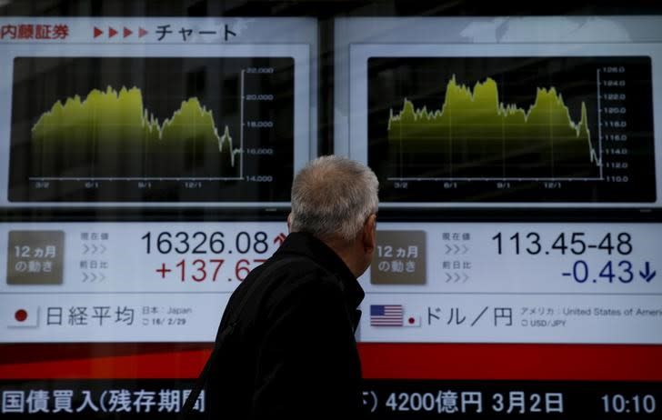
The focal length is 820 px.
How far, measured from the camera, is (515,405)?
4.11m

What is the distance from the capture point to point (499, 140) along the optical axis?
4270 millimetres

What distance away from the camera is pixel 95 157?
14.1 feet

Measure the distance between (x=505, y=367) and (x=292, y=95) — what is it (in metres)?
1.76

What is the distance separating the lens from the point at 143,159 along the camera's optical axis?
4.29 meters

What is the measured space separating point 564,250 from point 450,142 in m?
0.80

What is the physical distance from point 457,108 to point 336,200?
210 cm

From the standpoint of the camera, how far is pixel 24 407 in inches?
164

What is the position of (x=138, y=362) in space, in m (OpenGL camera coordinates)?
(-0.97, -0.77, -4.16)

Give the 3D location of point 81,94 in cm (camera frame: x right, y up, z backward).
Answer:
(-132, 61, -435)

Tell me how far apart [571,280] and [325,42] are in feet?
5.80

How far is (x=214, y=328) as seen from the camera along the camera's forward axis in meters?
4.18

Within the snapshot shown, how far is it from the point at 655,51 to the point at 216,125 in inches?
91.5

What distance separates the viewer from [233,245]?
4.24 m

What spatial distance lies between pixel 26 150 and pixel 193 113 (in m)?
0.89

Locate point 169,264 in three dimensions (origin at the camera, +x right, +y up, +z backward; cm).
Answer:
(-83, -28, -422)

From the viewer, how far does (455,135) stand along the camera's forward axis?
14.0ft

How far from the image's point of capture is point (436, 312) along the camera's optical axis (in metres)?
4.16
